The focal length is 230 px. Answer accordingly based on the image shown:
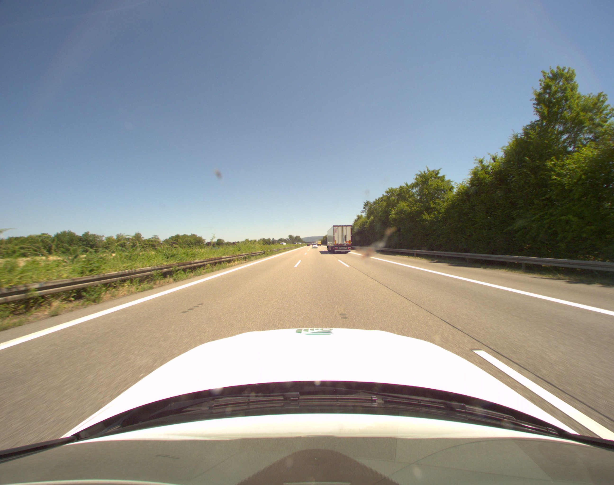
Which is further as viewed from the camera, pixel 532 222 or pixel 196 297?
pixel 532 222

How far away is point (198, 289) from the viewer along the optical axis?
784 cm

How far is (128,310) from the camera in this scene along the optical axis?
5.39 meters

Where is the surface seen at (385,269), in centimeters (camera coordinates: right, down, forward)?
(426, 159, 1318)

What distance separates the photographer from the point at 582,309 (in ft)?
16.2

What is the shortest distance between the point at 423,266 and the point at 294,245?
206ft

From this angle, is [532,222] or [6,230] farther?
[532,222]

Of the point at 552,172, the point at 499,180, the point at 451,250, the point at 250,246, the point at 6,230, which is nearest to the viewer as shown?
the point at 6,230

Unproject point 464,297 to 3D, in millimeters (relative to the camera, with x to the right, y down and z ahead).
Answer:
(4139, 1503, 6225)

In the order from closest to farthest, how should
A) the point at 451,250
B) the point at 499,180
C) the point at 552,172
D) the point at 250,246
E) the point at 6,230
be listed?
1. the point at 6,230
2. the point at 552,172
3. the point at 499,180
4. the point at 451,250
5. the point at 250,246

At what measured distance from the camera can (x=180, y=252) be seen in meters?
11.4

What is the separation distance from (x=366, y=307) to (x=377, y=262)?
1276 centimetres

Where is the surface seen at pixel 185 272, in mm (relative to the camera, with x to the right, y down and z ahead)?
(-6075, 1509, 11128)

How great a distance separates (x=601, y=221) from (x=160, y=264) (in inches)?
749

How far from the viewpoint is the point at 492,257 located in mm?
13077

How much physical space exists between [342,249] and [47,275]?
30952mm

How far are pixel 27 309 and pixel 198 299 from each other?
352cm

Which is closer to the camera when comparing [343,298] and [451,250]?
[343,298]

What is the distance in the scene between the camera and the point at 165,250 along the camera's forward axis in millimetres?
11528

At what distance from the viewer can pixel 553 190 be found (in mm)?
11874

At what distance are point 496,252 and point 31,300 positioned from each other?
21.6m

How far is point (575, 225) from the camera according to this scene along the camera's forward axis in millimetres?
10698

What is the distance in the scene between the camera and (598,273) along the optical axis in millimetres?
9730
